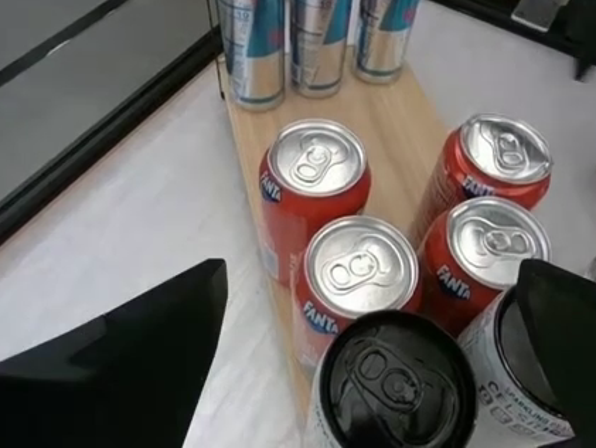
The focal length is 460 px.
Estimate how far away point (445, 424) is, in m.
0.150
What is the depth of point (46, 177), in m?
0.405
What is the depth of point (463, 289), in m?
0.222
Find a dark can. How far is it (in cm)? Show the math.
Location: (365, 355)
Edges: (317, 379), (473, 379)
Apparent span = 473 - 317 = 156 px
Actual span ≈ 5.4 cm
Depth = focal length · actual span / apparent span = 460 · 5.4 / 156 = 15.9 cm
